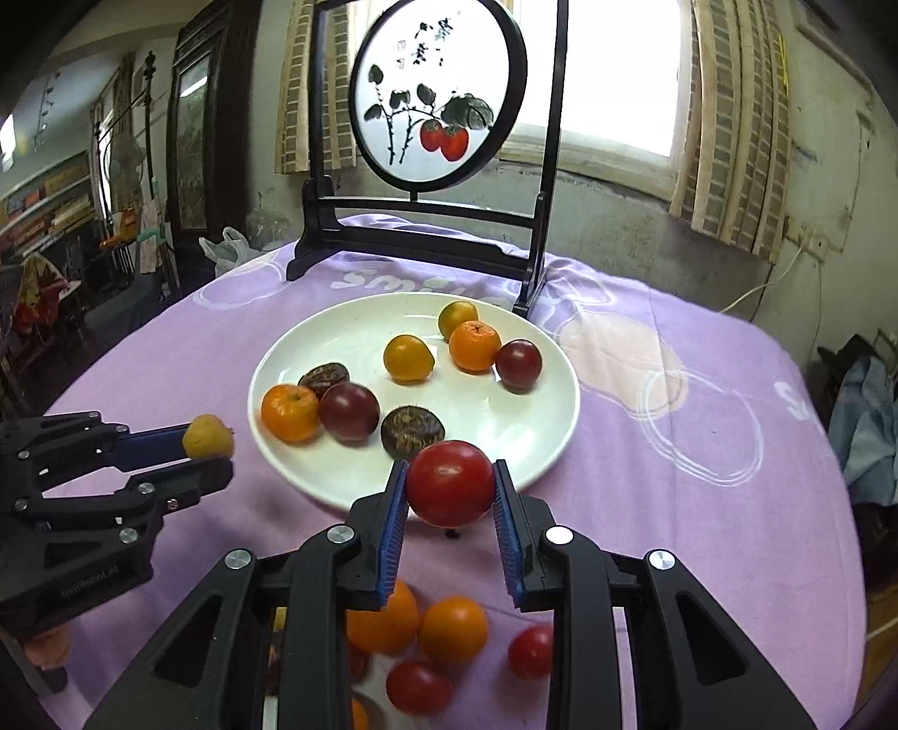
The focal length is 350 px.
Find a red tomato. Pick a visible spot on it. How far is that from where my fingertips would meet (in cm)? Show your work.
Where the fingertips would meet: pixel (453, 478), depth ≈ 12.9 cm
Red tomato: pixel (450, 482), depth ≈ 10.0 cm
Forward = object depth - fingertip depth = 10.0 - 12.9 = -2.9 cm
Right of the fingertips ≈ -0.1 cm
Down from the fingertips ≈ -0.7 cm
Straight-line distance = √(forward² + right² + down²) = √((-2.9)² + (-0.1)² + (-0.7)²) = 3.0 cm
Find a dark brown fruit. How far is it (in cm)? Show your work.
Location: (409, 429)
Edges: (383, 447), (433, 414)
Apparent span = √((433 - 383)² + (447 - 414)²) = 60 px
True span ≈ 3.9 cm
Distance from the camera = focal length · true span / apparent span = 350 · 3.9 / 60 = 22.8 cm
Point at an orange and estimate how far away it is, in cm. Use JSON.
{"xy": [453, 632], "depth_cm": 12.6}
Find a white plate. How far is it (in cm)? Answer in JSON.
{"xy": [528, 429], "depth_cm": 25.0}
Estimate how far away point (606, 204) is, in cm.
81.0
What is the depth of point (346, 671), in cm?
4.3
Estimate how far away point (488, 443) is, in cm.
24.4
